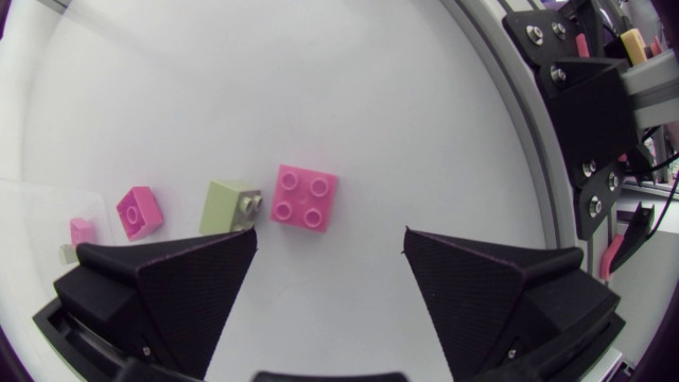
Looking at the pink brick at (305, 186), how wide is it in cm? Leave out the unit.
3.0
